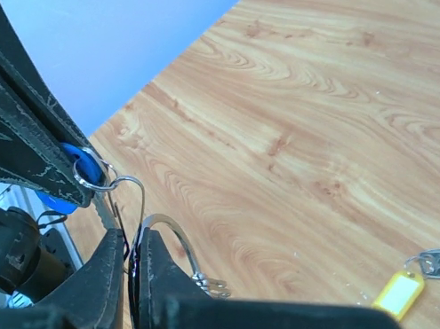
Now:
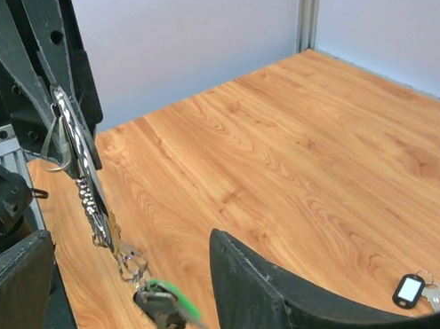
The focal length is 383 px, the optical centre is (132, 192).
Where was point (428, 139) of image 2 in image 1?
out of view
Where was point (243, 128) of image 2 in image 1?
[271, 51]
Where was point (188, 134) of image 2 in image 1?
[207, 83]
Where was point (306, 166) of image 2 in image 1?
[369, 70]
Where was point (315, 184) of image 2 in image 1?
[389, 90]
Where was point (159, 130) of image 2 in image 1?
[172, 91]
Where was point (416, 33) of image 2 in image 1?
out of view
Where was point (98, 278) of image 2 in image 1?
hidden
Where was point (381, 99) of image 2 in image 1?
out of view
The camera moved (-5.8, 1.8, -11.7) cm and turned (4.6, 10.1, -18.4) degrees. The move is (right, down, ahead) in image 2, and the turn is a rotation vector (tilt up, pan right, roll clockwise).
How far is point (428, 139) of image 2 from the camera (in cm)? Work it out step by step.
Match in image 1: out of view, so can't triangulate
Estimated depth ≈ 59.4 cm
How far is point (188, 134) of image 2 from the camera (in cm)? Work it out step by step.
Match in image 1: (207, 83)
Lens distortion: small
Corrected for the turn = (207, 83) rotated by (-4.6, -10.1, 18.4) degrees = (163, 135)
Disparity in x = 163 - 188 = -25 px
Pixels from centre = 163 - 132 = 31 px
Depth = (focal length × move right - pixels from centre × move ahead) / disparity = (383 × (-5.8) - 31 × (-11.7)) / (-25) = (-2221.4 - (-362.7)) / (-25) = -1858.7 / (-25) = 74.3 cm
